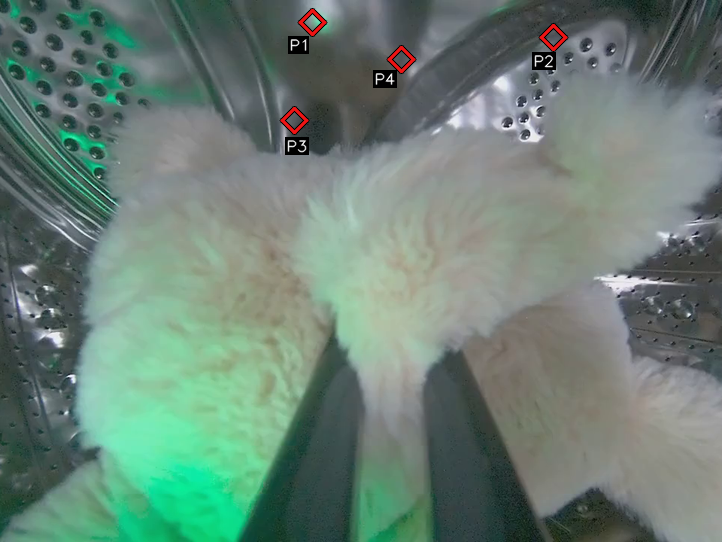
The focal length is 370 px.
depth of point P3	27.6 cm.
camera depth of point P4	25.2 cm.
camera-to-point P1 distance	23.7 cm.
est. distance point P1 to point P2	16.9 cm.
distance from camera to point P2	24.3 cm.
